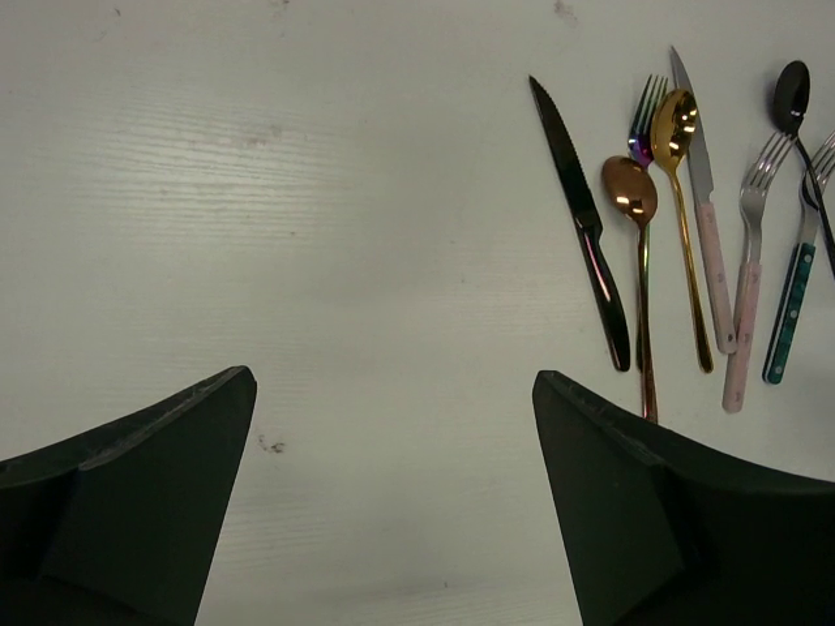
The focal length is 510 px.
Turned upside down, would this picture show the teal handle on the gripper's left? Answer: yes
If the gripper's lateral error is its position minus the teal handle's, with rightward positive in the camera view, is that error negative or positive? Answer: negative
